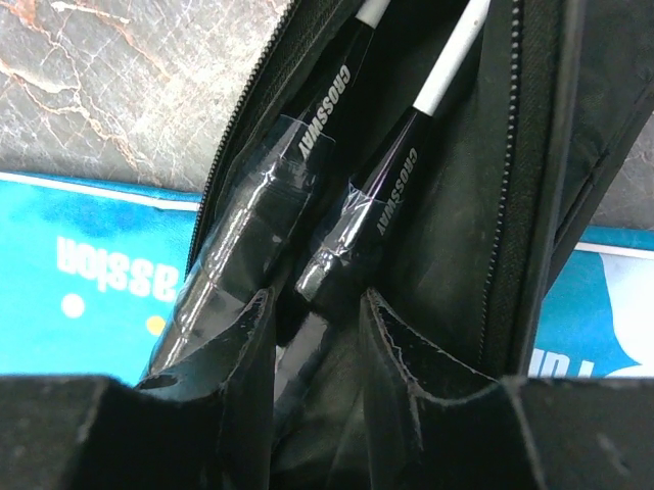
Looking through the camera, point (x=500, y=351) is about 11.7 centimeters away.
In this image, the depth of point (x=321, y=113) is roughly 13.0 centimeters.
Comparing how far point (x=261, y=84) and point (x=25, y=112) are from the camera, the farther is point (x=25, y=112).
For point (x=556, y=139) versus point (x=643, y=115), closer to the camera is point (x=556, y=139).
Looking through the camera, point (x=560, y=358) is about 17.5 centimeters away.
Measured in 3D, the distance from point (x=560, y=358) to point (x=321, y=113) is 13.4 centimeters.
